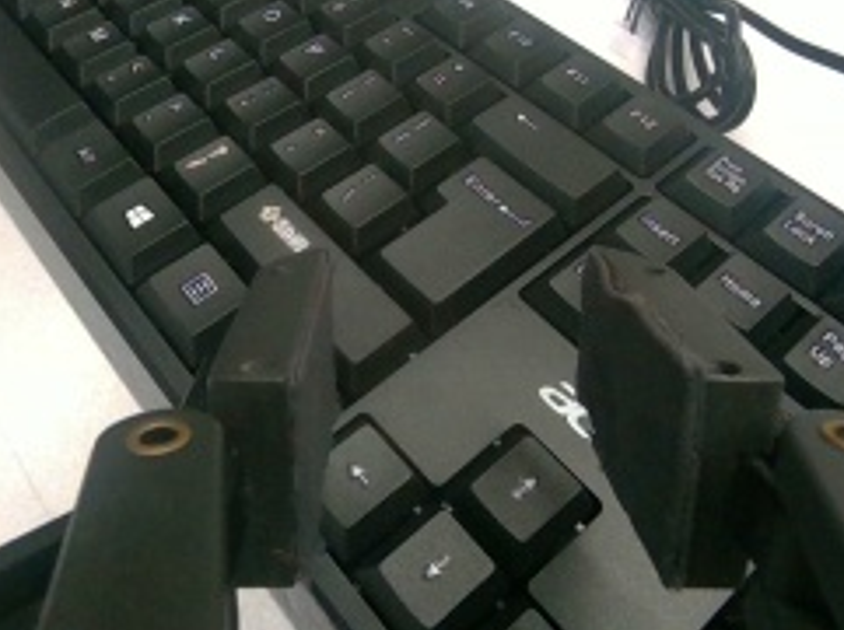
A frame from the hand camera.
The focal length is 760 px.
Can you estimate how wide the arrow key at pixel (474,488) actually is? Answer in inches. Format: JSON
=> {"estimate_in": 0.6}
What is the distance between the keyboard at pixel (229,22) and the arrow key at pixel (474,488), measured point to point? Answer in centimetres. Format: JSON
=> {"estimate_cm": 13.6}
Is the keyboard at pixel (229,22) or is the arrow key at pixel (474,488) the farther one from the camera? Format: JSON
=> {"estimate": "keyboard"}
